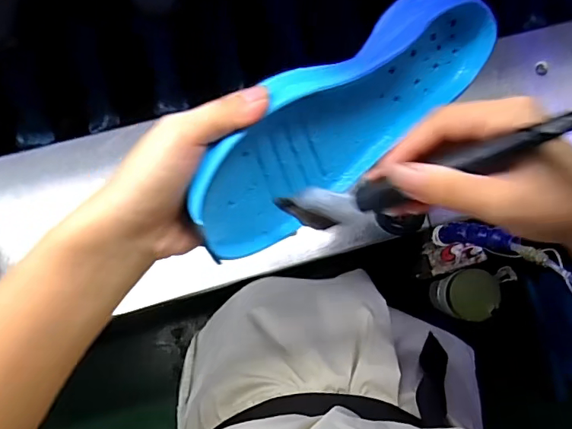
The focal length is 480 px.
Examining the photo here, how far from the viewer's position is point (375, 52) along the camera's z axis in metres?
0.323

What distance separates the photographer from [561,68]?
693 mm

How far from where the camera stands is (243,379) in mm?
404

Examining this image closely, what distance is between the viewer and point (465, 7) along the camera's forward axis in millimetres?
341

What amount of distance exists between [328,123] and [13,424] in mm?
259

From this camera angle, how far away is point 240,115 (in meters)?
0.267

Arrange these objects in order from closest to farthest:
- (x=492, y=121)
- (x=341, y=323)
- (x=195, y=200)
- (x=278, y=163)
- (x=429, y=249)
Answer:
(x=492, y=121) < (x=195, y=200) < (x=278, y=163) < (x=341, y=323) < (x=429, y=249)

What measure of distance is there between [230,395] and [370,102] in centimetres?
26.1

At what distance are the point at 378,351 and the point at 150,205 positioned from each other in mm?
236

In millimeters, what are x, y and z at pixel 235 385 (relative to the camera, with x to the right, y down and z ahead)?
(-41, 144, 404)

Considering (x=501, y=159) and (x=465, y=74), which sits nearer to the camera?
(x=501, y=159)

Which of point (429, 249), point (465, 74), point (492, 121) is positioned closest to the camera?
point (492, 121)

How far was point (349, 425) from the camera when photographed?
0.274 metres

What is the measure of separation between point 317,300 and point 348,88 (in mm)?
232

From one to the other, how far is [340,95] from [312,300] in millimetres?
232

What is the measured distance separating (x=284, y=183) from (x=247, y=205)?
3.3cm

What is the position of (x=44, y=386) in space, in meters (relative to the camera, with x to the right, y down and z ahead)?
(-0.137, 0.099, 0.291)

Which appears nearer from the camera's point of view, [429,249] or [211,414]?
[211,414]

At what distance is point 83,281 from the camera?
27.1 centimetres

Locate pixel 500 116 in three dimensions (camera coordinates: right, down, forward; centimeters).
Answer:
(10.1, -4.6, 21.9)

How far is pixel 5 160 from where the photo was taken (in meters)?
0.666

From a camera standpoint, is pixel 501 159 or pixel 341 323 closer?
pixel 501 159

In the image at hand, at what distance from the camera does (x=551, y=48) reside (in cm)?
69.5
